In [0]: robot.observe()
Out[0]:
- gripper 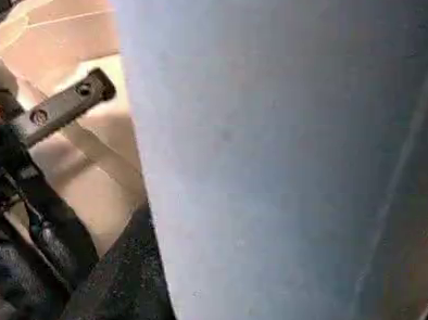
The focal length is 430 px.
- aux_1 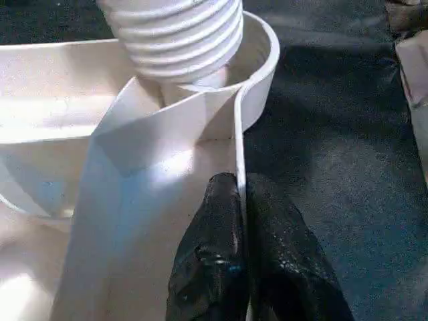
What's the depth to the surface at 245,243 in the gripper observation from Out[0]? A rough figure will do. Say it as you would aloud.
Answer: six centimetres
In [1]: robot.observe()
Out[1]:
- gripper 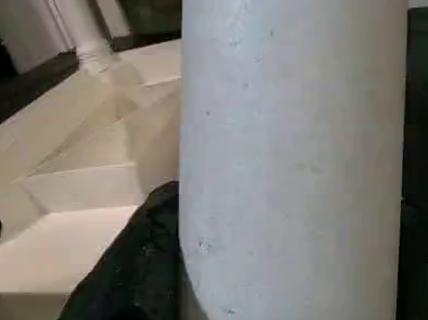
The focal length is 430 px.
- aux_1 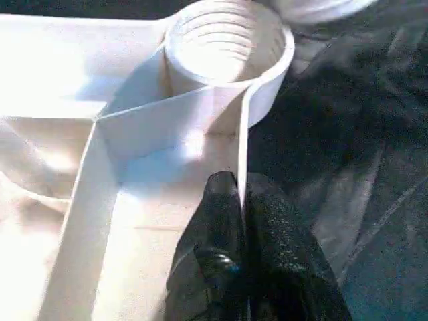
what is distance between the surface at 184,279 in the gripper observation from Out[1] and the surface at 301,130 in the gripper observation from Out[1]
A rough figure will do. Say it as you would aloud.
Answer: three centimetres
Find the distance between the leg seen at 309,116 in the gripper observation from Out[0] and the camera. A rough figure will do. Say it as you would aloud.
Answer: four centimetres
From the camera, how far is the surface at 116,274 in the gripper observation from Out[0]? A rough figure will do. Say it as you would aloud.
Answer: eight centimetres
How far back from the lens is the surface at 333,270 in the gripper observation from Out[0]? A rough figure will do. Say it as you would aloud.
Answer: five centimetres
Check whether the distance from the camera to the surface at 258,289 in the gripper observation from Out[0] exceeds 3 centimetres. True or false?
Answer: true
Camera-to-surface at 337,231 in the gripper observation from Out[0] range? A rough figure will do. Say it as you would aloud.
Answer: five centimetres
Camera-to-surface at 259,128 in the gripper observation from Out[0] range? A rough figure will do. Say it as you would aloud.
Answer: five centimetres
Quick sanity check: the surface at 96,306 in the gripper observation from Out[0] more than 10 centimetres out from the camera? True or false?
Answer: false
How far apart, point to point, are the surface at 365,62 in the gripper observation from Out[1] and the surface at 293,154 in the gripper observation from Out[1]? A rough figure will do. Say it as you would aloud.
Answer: two centimetres
